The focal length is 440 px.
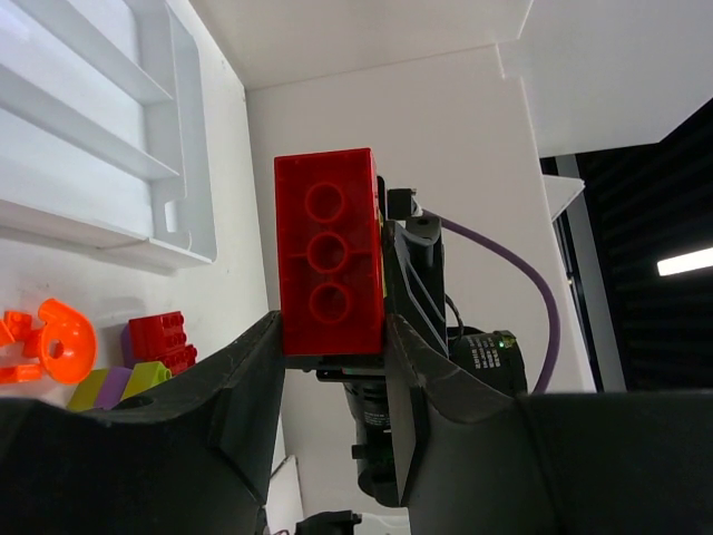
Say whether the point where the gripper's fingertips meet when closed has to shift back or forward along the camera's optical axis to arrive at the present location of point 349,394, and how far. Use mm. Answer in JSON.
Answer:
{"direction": "forward", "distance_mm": 148}

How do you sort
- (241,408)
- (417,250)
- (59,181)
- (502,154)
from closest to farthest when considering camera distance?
(241,408), (417,250), (59,181), (502,154)

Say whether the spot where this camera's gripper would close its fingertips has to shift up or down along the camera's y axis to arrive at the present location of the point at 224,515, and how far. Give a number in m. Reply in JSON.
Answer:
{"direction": "down", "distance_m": 0.027}

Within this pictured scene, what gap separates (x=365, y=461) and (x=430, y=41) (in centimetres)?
76.9

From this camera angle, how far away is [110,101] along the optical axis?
379 mm

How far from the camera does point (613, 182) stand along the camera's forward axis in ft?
11.031

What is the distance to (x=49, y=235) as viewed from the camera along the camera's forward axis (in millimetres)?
288

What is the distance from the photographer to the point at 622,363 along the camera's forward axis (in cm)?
352.9

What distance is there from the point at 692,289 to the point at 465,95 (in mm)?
2759

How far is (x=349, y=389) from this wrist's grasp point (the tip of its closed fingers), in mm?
155

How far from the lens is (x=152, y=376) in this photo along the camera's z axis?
0.297 metres

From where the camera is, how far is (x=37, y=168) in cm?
28.8

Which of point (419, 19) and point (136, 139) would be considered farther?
point (419, 19)

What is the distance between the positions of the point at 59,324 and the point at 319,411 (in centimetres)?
58.3

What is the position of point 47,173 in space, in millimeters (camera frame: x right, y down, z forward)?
(-214, -69, 297)

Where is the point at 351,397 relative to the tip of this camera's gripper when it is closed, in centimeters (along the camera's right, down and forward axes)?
(0.1, 6.8, 14.8)

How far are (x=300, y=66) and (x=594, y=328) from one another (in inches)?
139.16

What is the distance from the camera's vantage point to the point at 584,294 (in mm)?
3612

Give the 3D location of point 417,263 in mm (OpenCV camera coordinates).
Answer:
(33, -6, 245)

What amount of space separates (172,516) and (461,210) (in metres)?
0.811

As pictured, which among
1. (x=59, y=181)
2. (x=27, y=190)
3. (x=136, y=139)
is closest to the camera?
(x=27, y=190)

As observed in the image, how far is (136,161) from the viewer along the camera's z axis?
14.78 inches

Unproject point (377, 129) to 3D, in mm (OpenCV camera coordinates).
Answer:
(36, -282, 854)

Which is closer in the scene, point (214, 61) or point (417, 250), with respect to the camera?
point (417, 250)

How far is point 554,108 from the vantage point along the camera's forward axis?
1142 mm

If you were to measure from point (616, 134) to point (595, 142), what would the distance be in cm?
6.1

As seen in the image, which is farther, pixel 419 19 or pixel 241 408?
pixel 419 19
